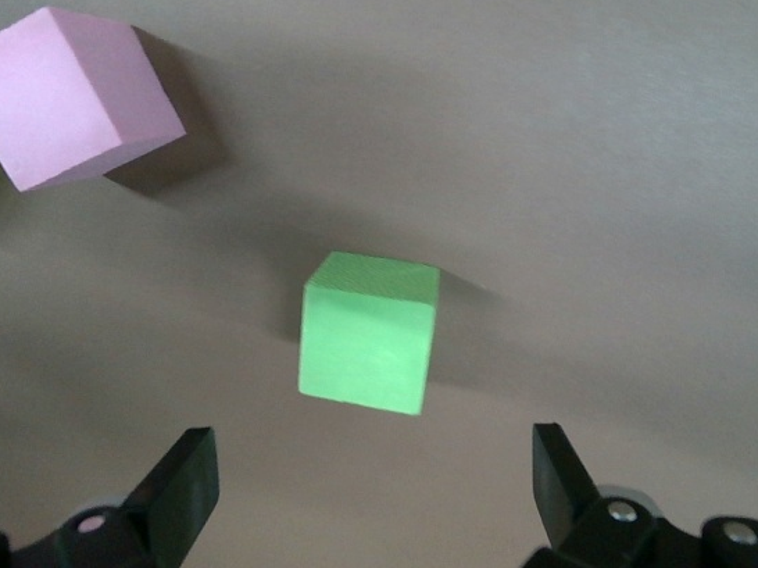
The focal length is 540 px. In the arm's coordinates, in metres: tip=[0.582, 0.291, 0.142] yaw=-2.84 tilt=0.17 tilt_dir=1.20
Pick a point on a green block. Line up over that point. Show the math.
Green block: at (365, 332)
Going straight down, the gripper lands at: (405, 321)
Error right in the picture ≈ -0.019 m
Error up in the picture ≈ -0.007 m
Picture right, in the arm's axes = (cos(yaw), sin(yaw)) = (cos(-2.84), sin(-2.84)) = (-0.955, -0.297)
Picture up, in the arm's axes = (-sin(yaw), cos(yaw)) = (0.297, -0.955)
Move = error right × picture right + error up × picture up = -0.019 × (-0.955, -0.297) + (-0.007) × (0.297, -0.955) = (0.016, 0.012) m
New position = tip + move = (0.582, 0.291) + (0.016, 0.012) = (0.598, 0.303) m
Length of the move = √(0.016² + 0.012²) = 0.02000 m
Lined up before the move (within 0.02 m)? 0.02000 ≥ 0.02, so no
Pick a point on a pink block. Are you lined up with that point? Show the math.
Pink block: at (70, 97)
Going straight down, the gripper lands at: (405, 321)
Error right in the picture ≈ -0.147 m
Error up in the picture ≈ 0.101 m
Picture right, in the arm's axes = (cos(yaw), sin(yaw)) = (cos(-2.84), sin(-2.84)) = (-0.955, -0.297)
Picture up, in the arm's axes = (-sin(yaw), cos(yaw)) = (0.297, -0.955)
Move = error right × picture right + error up × picture up = -0.147 × (-0.955, -0.297) + 0.101 × (0.297, -0.955) = (0.170, -0.053) m
New position = tip + move = (0.582, 0.291) + (0.170, -0.053) = (0.752, 0.238) m
Length of the move = √(0.170² + (-0.053)²) = 0.178 m
Lined up (within 0.02 m)? 0.178 ≥ 0.02, so no
